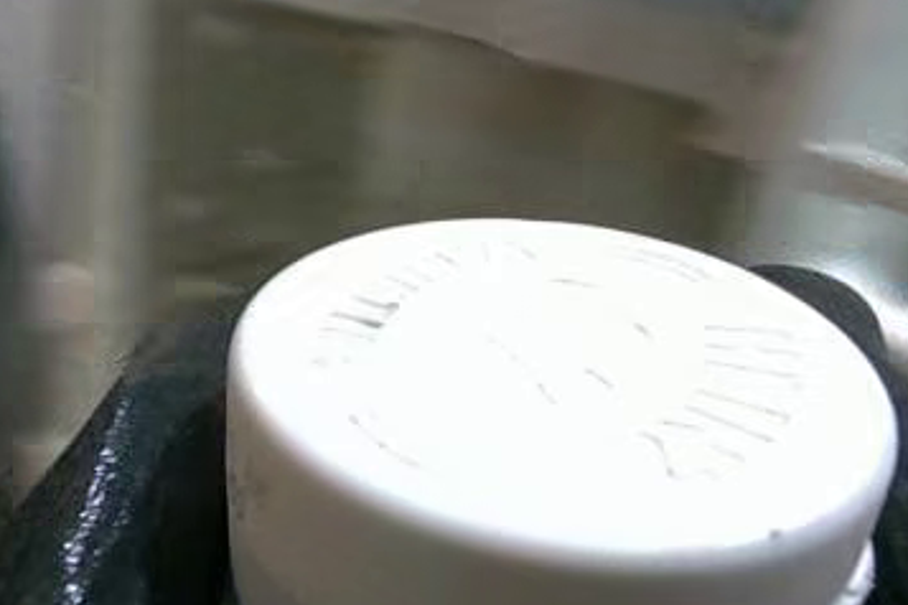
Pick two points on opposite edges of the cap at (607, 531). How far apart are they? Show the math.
Actual span ≈ 3.7 cm
Endpoints: (228, 478), (868, 569)
Span in pixels = sqrt((868 - 228)^2 + (569 - 478)^2) = 646 px
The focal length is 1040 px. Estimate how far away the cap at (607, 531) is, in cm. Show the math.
Depth = focal length * actual span / span in pixels = 1040 * 3.7 / 646 = 6.0 cm
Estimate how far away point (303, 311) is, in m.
0.066
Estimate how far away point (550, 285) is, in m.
0.070
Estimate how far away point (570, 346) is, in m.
0.064
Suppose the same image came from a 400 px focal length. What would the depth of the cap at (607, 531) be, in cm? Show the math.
Depth = focal length * actual span / span in pixels = 400 * 3.7 / 646 = 2.3 cm
